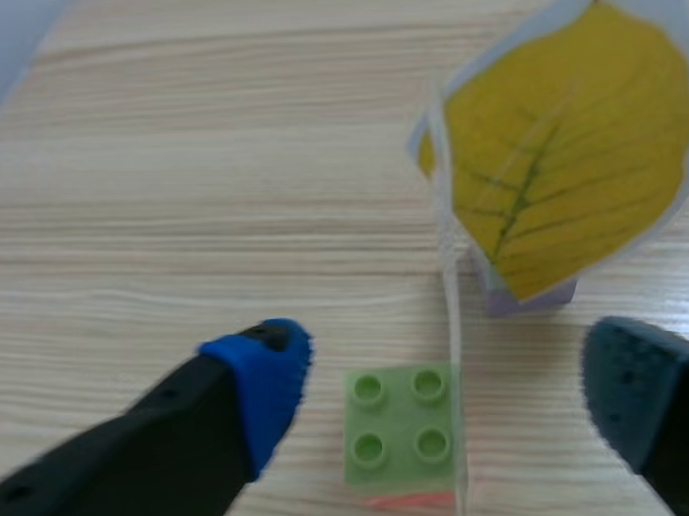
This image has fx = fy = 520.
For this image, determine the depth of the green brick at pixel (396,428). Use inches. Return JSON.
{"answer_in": 5.2}
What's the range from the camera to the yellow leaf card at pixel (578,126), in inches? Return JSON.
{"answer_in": 4.5}
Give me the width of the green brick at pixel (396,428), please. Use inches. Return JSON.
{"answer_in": 1.1}
